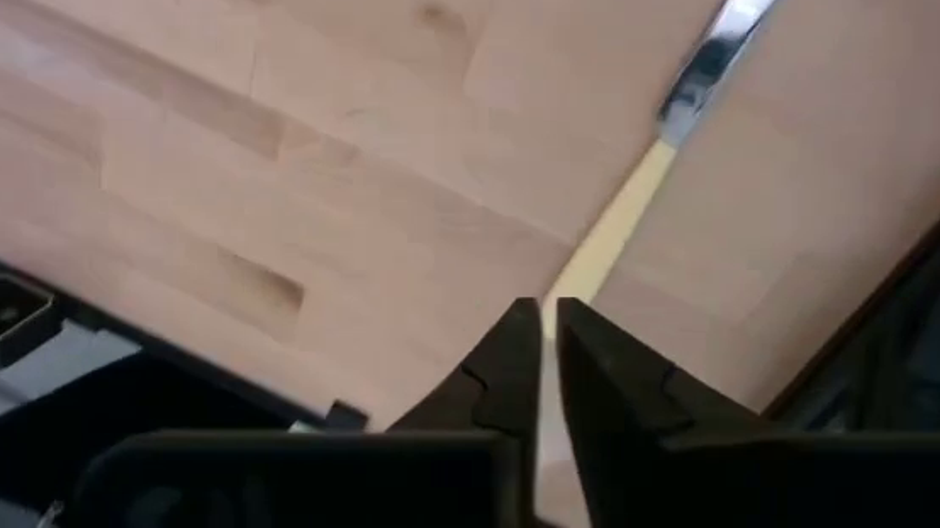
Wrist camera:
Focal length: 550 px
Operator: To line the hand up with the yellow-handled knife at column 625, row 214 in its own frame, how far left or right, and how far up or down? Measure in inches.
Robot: You'd move 2.0 inches right and 1.1 inches down.
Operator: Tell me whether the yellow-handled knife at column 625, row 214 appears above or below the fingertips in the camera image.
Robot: In the camera image, the yellow-handled knife at column 625, row 214 is above the fingertips.
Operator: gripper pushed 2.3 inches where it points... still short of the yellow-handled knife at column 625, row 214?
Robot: Yes.
